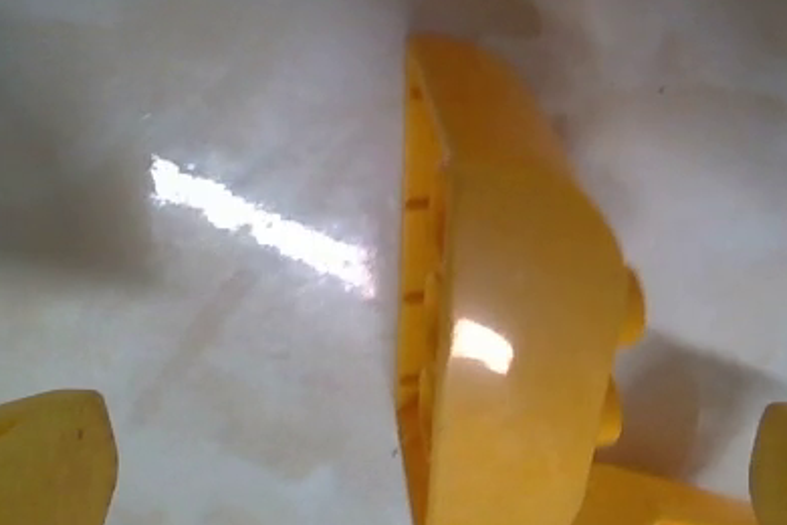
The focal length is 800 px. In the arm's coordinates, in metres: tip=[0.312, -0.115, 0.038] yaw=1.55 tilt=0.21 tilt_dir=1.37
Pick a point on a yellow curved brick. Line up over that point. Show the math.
Yellow curved brick: at (503, 322)
Spot straight below the gripper: (435, 436)
Error right in the picture ≈ 0.006 m
Error up in the picture ≈ 0.022 m
Picture right, in the arm's axes = (cos(yaw), sin(yaw)) = (cos(1.55), sin(1.55)) = (0.021, 1.000)
Picture up, in the arm's axes = (-sin(yaw), cos(yaw)) = (-1.000, 0.021)
Move = error right × picture right + error up × picture up = 0.006 × (0.021, 1.000) + 0.022 × (-1.000, 0.021) = (-0.022, 0.006) m
Target = tip + move = (0.312, -0.115) + (-0.022, 0.006) = (0.290, -0.109) m
Distance to move = √((-0.022)² + 0.006²) = 0.023 m
Lined up to begin with (within 0.02 m)? 0.023 ≥ 0.02, so no
